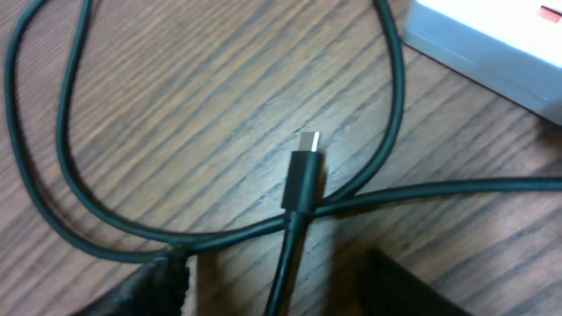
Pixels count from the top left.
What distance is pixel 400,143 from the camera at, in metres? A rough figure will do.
0.10
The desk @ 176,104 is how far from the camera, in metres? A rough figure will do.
0.13
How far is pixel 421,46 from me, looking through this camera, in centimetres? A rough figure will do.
10
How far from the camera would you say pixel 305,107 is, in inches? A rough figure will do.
5
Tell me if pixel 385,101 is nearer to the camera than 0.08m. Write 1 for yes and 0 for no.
0
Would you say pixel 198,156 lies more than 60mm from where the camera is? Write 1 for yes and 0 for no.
1
